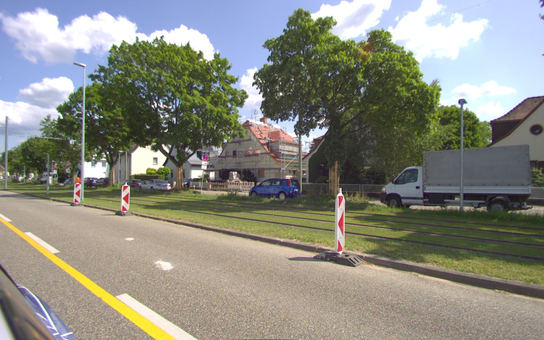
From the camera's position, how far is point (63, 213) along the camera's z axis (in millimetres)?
11869

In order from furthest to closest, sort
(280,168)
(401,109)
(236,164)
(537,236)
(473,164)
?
(236,164) → (280,168) → (401,109) → (473,164) → (537,236)

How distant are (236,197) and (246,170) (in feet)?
66.1

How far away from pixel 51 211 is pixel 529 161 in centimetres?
2017

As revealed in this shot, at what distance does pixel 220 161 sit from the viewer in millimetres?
44590

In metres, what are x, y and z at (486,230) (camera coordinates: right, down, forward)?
(6.29, 1.73, 8.15)

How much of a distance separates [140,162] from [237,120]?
41244 millimetres

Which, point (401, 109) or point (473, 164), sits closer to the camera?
point (473, 164)

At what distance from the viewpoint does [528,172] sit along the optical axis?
35.6ft

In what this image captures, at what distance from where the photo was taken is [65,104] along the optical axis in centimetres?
3529

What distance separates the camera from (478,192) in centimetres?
1184

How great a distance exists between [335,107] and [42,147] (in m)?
65.7

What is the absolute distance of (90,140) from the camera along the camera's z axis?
122 feet

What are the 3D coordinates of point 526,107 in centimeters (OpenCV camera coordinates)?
(2160, -501, 2364)

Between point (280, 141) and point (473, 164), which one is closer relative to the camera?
point (473, 164)

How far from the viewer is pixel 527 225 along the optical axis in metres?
8.98

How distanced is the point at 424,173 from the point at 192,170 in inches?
1667

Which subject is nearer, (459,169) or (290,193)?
(459,169)

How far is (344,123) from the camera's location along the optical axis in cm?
1673

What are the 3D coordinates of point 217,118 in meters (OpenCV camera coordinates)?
(-4.62, -4.54, 25.86)

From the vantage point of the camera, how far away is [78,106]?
35893mm

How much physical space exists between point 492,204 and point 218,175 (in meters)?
37.3

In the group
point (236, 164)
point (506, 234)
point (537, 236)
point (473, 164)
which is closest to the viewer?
point (537, 236)
